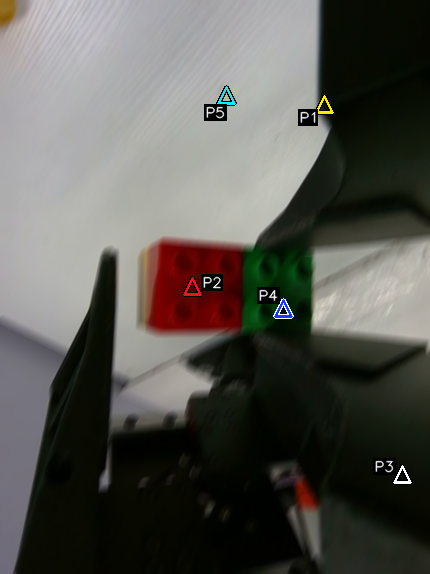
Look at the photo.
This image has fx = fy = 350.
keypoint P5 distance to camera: 31.0 centimetres.
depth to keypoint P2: 12.4 centimetres.
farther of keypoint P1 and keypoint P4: Keypoint P4.
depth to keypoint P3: 4.0 centimetres.
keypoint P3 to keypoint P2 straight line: 9.2 centimetres.
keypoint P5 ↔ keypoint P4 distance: 25.0 centimetres.
